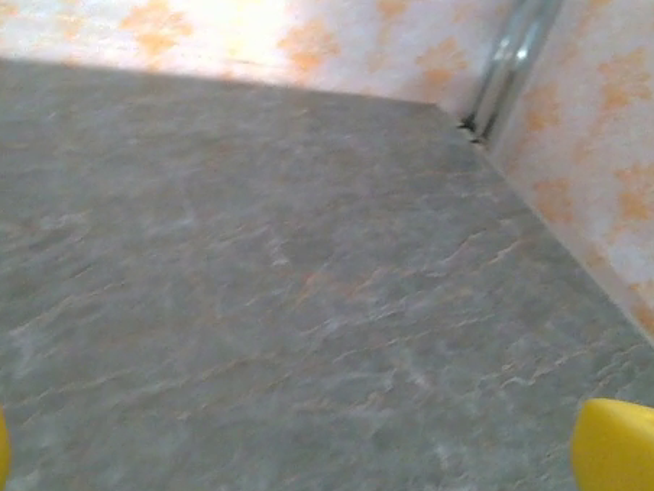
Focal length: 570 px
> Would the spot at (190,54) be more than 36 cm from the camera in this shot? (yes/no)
Yes.
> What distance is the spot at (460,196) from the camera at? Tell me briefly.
About 45.6 cm from the camera.
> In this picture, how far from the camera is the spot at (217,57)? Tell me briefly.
51.1 cm or so.
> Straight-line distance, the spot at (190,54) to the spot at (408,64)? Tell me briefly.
Around 22.0 cm.
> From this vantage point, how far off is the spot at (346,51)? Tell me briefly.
Looks like 54.5 cm.
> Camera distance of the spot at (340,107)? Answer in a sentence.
The depth is 53.0 cm.
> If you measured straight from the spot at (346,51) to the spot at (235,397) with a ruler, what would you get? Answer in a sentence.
That's roughly 39.2 cm.
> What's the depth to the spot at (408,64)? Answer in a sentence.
The camera is 57.3 cm from the spot at (408,64).
